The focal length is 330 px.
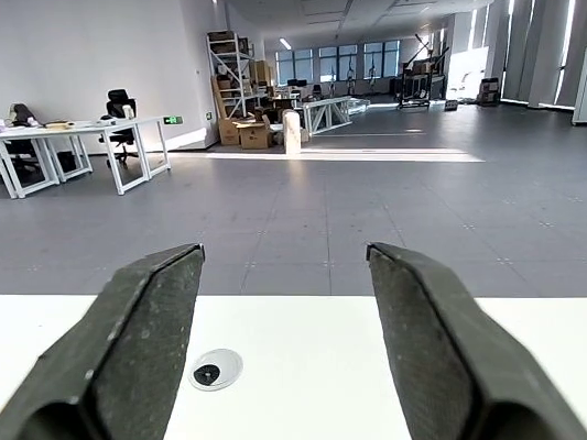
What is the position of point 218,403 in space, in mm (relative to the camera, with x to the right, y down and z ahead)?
(-72, 177, 316)

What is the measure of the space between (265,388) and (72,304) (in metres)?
0.332

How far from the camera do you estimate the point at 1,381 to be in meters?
0.356

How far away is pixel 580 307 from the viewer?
396 mm

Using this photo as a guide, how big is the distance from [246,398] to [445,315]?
1.012 ft

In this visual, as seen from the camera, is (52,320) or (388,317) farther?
(52,320)

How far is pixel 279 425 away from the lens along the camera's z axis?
290 mm

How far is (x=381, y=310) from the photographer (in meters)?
0.092

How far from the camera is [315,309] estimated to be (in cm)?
42.8

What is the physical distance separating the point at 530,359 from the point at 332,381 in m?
0.307

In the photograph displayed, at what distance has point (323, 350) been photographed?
1.198 ft

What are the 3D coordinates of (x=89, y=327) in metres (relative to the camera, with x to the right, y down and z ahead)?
(-0.037, 0.019, 0.060)

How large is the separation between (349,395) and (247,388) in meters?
0.101

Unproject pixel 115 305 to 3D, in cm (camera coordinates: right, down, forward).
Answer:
(-3.5, 1.7, 6.4)

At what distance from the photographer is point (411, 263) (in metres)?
0.076

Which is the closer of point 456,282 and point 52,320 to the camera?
point 456,282

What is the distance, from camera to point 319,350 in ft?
1.200

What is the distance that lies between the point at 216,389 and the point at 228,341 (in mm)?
65

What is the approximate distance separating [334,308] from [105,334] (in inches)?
15.41

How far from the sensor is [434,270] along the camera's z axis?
0.241 ft
